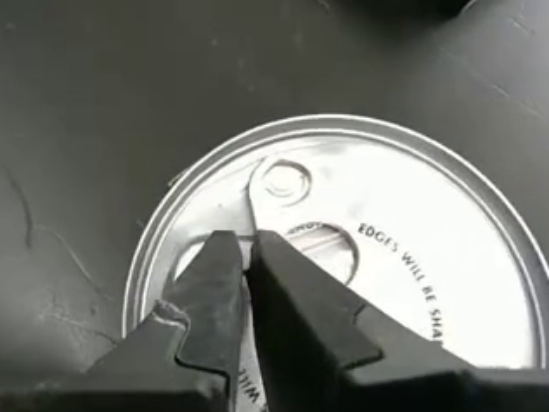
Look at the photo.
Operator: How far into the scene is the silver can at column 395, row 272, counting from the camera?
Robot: 0.133 m
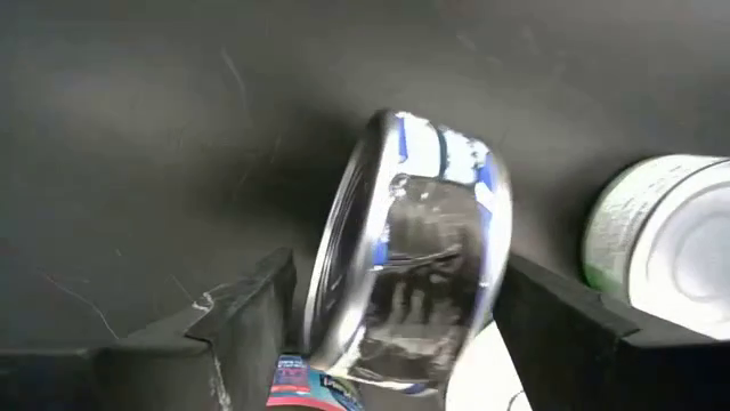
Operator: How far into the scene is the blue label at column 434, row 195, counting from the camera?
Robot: 0.086 m
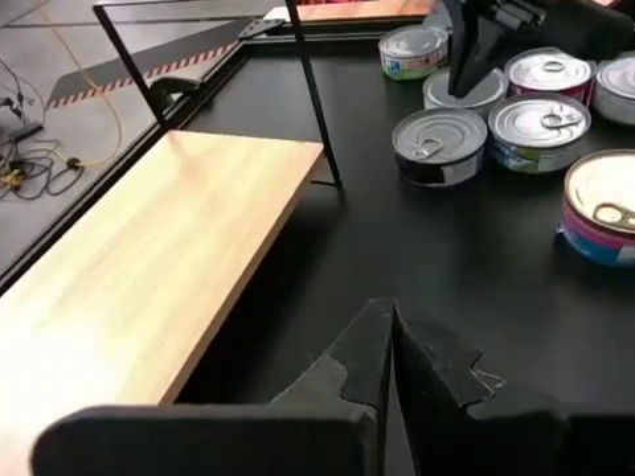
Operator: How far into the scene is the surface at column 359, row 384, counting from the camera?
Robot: 0.062 m
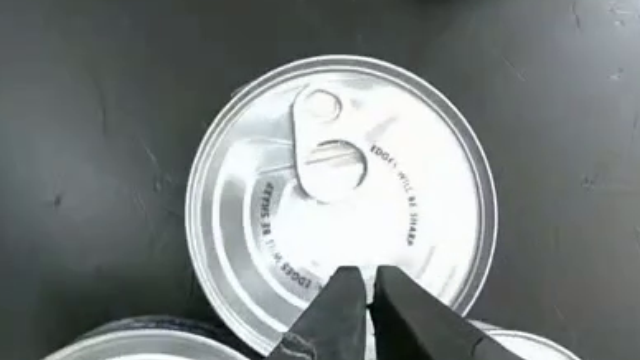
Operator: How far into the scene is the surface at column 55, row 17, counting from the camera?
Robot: 0.166 m
